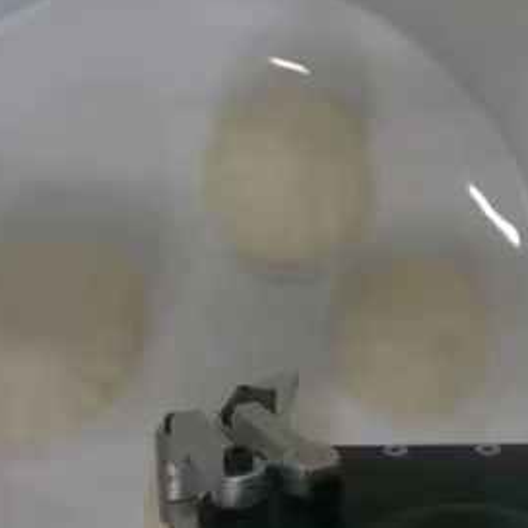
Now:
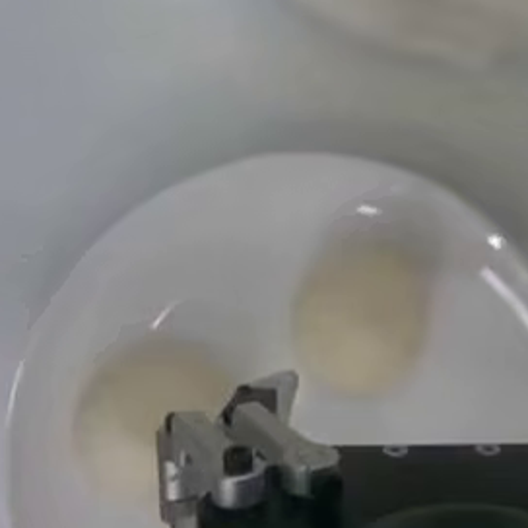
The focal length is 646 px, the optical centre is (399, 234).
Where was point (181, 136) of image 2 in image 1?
out of view
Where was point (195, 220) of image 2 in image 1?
[57, 50]
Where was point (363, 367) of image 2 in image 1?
[303, 232]
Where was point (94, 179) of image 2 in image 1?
out of view
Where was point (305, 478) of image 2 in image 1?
on the gripper
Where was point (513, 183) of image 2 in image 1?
[433, 12]
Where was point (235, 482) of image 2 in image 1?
on the gripper
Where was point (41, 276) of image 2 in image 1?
out of view
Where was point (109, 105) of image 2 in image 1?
out of view
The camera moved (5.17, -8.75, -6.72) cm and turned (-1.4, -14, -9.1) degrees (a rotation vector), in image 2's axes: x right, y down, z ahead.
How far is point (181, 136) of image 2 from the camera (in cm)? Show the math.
In image 1: out of view, so can't triangulate
Depth by eye: about 35.8 cm
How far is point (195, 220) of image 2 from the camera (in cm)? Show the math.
In image 1: (57, 50)
Lens distortion: small
Without the rotation = (57, 50) rotated by (1.4, 14, 9.1) degrees = (268, 13)
Disparity in y = 13 - 220 = -207 px
Pixels from centre = 13 - 234 = -221 px
Depth = (focal length * move down - pixels from centre * move ahead) / disparity = (646 * (-8.75) - (-221) * (-6.72)) / (-207) = (-5652.5 - 1485.12) / (-207) = -7137.62 / (-207) = 34.5 cm
